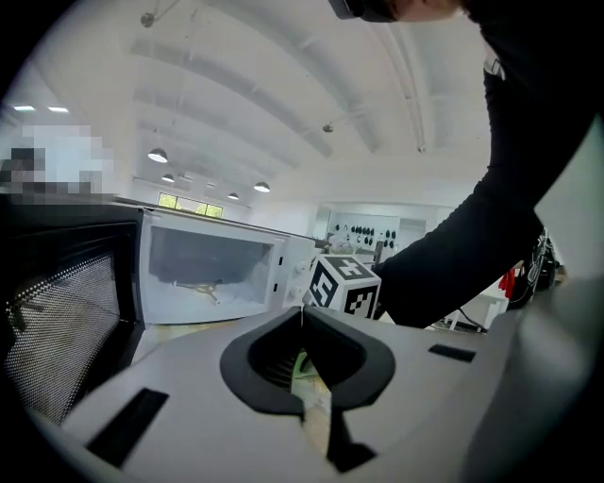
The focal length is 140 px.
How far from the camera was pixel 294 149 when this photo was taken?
3.917 meters

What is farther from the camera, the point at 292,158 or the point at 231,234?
the point at 292,158

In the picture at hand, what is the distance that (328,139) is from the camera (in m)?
3.274

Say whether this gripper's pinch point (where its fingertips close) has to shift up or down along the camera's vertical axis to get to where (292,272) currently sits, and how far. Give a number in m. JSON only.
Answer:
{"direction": "down", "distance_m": 0.039}

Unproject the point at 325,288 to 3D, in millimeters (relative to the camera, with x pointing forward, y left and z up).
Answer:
(169, -29, -60)

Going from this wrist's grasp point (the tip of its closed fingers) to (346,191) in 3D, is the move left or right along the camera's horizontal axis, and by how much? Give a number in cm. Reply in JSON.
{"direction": "right", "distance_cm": 121.2}

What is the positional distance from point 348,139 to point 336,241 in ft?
12.000

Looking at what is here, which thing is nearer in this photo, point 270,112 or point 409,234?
point 270,112

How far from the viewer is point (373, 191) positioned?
3.189 m

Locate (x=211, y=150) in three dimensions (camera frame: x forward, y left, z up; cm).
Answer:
(391.7, 304.0, 302.7)

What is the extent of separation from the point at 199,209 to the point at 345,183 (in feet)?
19.255

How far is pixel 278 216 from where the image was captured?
212.79 inches

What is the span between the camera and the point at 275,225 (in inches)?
214.69

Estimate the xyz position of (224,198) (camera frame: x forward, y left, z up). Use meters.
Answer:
(5.622, 3.348, 1.773)

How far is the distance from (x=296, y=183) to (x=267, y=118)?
234.6cm

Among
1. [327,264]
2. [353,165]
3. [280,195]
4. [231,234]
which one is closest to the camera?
[327,264]

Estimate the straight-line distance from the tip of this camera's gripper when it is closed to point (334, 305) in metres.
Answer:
0.053

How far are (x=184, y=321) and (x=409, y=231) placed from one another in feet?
18.027

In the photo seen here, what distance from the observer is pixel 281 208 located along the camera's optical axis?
538.1 centimetres

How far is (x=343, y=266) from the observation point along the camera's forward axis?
0.174 metres

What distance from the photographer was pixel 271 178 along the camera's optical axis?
5718 millimetres

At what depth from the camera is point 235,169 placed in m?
5.108

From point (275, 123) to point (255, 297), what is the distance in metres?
4.040

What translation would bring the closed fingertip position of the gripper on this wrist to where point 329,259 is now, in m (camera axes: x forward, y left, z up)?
(0.075, -0.029, 0.026)

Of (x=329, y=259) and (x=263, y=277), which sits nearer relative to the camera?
(x=329, y=259)

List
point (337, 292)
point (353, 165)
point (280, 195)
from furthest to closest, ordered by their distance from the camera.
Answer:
point (280, 195), point (353, 165), point (337, 292)

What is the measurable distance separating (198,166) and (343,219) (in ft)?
20.638
